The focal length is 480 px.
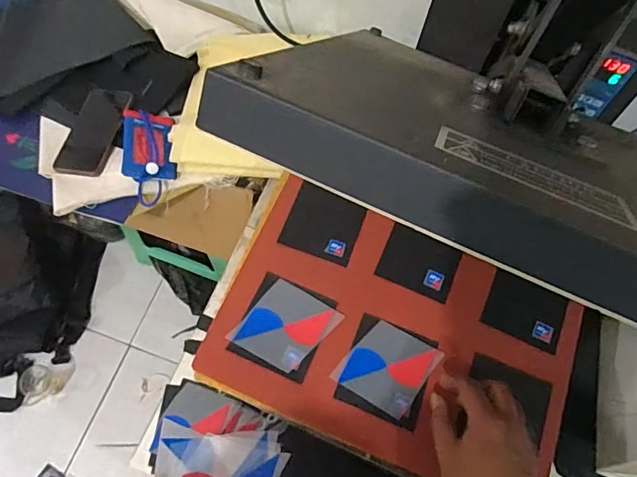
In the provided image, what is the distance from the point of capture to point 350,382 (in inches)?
20.09

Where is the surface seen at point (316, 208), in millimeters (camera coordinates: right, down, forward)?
(-3, -36, 587)

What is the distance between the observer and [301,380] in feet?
1.67

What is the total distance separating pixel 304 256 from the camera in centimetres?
56.6

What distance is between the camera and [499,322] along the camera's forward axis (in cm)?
54.8

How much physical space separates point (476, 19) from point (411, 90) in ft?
0.83

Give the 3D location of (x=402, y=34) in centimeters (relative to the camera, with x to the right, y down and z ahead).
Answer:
(13.4, -32.6, 76.1)

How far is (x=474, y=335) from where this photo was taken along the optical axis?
1.770 ft

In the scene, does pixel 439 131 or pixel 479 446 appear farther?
pixel 479 446

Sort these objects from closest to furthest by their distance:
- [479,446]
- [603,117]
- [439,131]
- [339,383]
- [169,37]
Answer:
[439,131] < [479,446] < [339,383] < [603,117] < [169,37]

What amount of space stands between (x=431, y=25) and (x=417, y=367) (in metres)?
0.41

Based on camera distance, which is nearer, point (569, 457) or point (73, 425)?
point (569, 457)

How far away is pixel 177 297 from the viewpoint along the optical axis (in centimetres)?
130.1

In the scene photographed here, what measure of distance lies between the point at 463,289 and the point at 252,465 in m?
0.30

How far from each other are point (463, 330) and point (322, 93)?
354mm

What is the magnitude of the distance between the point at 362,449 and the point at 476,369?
0.497 ft

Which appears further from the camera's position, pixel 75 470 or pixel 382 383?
pixel 75 470

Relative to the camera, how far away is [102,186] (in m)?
0.73

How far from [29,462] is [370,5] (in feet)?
4.12

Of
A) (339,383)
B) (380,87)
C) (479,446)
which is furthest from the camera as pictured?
(339,383)

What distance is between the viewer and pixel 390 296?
1.809ft

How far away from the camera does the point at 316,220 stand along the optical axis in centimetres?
58.2

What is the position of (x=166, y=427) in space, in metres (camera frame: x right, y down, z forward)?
(-0.140, 0.174, 0.439)
